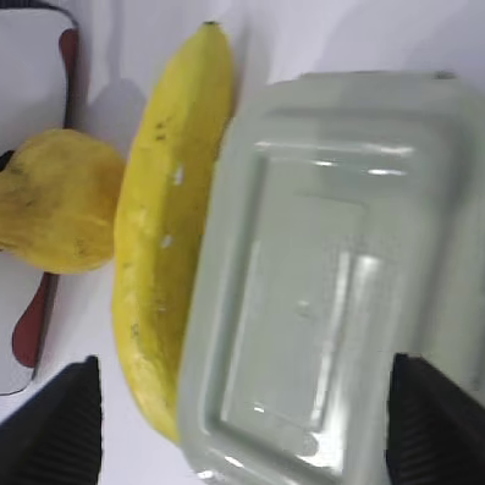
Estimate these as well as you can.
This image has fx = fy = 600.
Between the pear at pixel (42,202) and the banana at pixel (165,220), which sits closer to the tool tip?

It's the banana.

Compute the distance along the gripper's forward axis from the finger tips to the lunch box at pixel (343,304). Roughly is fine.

That'd be 2 inches.

